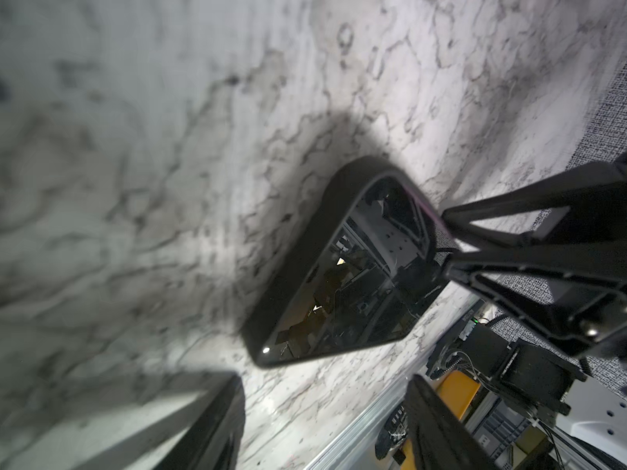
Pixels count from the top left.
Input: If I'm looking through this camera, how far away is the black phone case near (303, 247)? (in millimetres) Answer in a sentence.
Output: Its depth is about 83mm.
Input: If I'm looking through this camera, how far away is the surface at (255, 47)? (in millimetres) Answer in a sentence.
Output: Its depth is about 53mm.
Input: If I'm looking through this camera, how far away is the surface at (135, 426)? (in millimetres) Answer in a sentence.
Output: Its depth is about 73mm.
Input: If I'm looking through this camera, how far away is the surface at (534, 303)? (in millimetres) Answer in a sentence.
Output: Its depth is about 132mm.
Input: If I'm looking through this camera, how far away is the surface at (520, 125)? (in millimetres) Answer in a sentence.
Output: Its depth is about 185mm.
